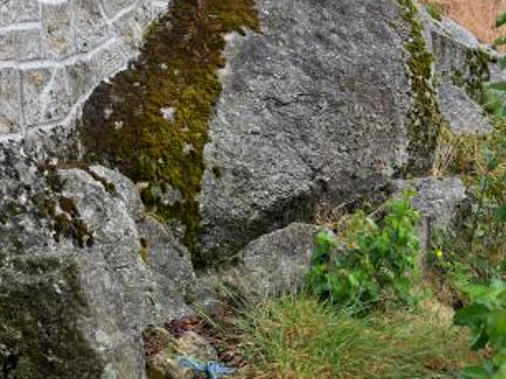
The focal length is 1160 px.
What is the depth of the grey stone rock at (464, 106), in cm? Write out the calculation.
Opposite edges: (447, 81), (474, 135)
Real size ≈ 28.9 cm
Size in the image = √((474 - 447)² + (135 - 81)²) = 60 px
Distance from the camera = focal length · real size / size in the image = 1160 · 28.9 / 60 = 558.7 cm
